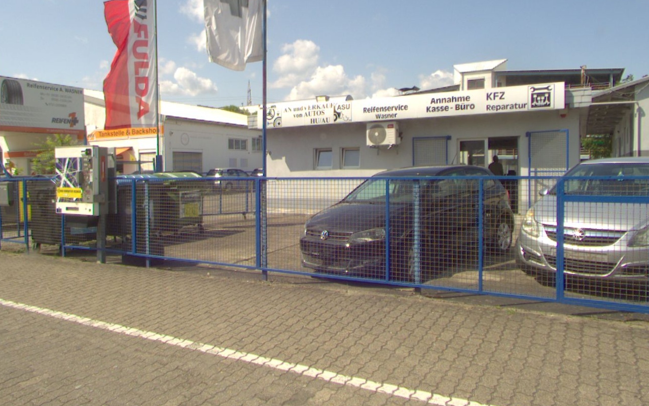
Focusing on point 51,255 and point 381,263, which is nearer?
point 381,263

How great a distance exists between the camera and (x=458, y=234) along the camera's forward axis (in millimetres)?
5115

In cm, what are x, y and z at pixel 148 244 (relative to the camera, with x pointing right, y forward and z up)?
(-262, 722, -59)

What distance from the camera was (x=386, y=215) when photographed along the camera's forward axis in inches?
243

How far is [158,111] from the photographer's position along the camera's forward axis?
499 inches

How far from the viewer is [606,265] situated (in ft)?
18.1

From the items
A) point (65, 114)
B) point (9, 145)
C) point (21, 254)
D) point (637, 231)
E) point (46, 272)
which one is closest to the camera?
point (637, 231)

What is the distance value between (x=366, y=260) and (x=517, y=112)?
8.82 m

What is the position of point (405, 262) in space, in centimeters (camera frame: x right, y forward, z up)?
(97, 618, -68)

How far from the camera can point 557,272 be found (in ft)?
18.3

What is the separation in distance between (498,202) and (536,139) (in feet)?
31.1

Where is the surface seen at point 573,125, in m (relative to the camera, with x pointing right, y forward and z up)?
(6.25, 13.12, 1.91)

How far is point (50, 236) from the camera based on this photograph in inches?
329

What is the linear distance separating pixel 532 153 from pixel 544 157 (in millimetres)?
296

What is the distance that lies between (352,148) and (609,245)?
11.2 meters

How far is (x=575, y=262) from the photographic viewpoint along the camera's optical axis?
555 cm

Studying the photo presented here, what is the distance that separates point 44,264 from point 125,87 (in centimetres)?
617

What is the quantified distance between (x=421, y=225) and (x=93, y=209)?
16.1 ft

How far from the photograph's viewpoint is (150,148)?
29.8 m

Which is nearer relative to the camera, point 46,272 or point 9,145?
point 46,272

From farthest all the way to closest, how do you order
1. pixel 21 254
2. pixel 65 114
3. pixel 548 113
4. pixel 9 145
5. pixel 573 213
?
1. pixel 9 145
2. pixel 548 113
3. pixel 65 114
4. pixel 21 254
5. pixel 573 213

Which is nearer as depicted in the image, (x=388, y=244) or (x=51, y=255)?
(x=388, y=244)

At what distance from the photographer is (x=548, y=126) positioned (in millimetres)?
13364
